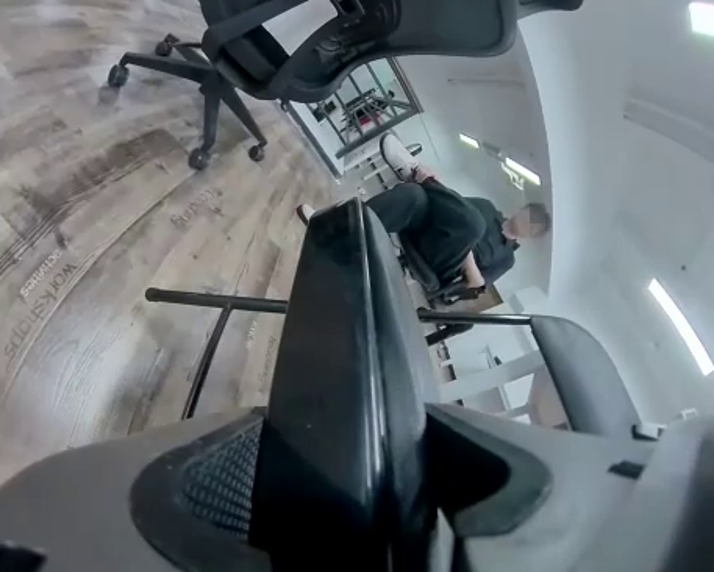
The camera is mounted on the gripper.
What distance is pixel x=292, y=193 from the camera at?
I'd estimate 118.5 centimetres.
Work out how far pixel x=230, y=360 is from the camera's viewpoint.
Close to 50.1 centimetres.
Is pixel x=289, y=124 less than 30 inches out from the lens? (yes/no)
no
